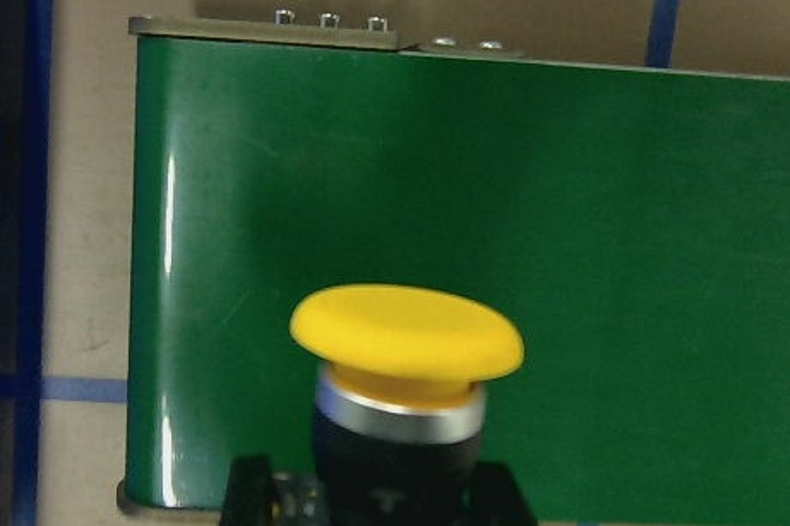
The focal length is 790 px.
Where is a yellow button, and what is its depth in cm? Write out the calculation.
Position in the image: (403, 331)
Edges: (289, 328), (522, 359)
Size in the image = sqrt((522 - 289)^2 + (359 - 328)^2) = 235 px
True size: about 4.2 cm
Distance from the camera = focal length * true size / size in the image = 790 * 4.2 / 235 = 14.1 cm
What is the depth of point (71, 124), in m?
0.309
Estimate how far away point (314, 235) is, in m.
0.250
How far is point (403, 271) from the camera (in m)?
0.253
